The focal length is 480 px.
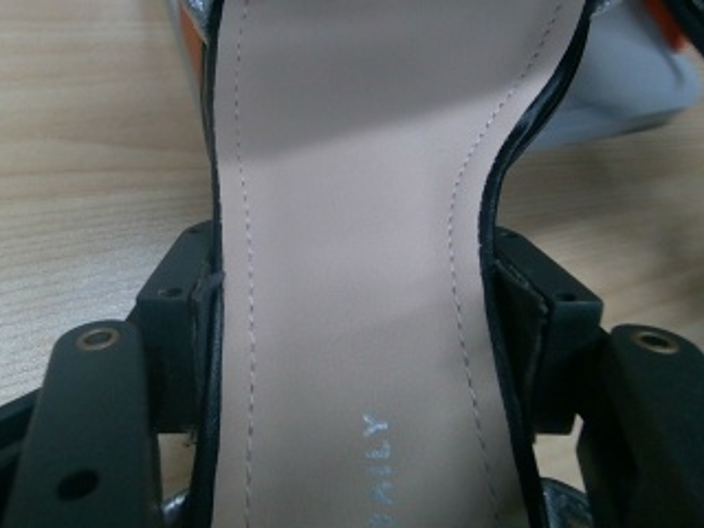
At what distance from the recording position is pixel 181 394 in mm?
75

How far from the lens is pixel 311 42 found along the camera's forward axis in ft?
0.307

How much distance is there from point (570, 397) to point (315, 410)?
0.042m

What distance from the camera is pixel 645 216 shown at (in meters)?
0.223

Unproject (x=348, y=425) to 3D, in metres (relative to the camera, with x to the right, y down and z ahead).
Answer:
(-0.001, 0.025, 0.075)

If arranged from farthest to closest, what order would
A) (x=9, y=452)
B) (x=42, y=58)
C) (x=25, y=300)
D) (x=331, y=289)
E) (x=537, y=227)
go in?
(x=537, y=227), (x=42, y=58), (x=25, y=300), (x=331, y=289), (x=9, y=452)

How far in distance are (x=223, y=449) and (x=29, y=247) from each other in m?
0.107

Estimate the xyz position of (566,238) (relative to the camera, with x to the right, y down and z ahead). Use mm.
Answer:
(88, -11, 204)

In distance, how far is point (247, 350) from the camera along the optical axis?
3.13 inches

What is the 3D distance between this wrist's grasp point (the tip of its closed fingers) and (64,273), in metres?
0.089

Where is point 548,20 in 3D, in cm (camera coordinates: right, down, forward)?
(3.8, -4.7, 9.4)

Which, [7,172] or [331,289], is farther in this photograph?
[7,172]

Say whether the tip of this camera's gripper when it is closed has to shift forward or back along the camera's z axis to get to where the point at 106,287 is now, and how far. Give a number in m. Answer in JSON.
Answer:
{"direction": "forward", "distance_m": 0.032}

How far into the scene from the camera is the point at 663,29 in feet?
0.829

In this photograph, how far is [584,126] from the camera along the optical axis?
0.215 meters

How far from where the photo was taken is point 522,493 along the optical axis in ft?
0.236

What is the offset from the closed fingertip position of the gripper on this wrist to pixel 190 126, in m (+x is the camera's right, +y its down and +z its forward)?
(-0.055, -0.045, 0.059)

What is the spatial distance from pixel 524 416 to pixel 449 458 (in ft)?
0.054

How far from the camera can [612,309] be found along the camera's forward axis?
19.9cm

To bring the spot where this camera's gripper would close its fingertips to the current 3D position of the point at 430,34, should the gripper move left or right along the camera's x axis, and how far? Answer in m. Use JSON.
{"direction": "right", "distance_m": 0.018}

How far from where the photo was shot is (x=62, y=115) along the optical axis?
153 mm

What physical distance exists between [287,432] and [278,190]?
0.144 ft

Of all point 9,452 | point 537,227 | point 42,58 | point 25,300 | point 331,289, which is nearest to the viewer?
point 9,452

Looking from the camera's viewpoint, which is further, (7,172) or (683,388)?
(7,172)

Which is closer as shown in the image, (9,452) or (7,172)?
(9,452)

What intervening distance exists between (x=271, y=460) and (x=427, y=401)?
0.026 metres

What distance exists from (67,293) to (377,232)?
0.102 m
